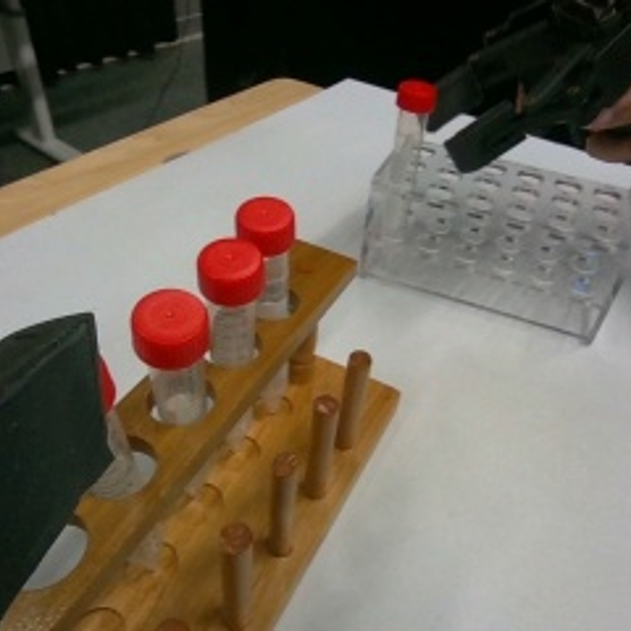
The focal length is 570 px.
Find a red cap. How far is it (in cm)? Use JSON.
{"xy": [169, 332], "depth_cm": 15.1}
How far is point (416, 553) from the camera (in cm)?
24.6
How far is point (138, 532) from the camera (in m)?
0.160
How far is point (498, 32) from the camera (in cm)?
34.8
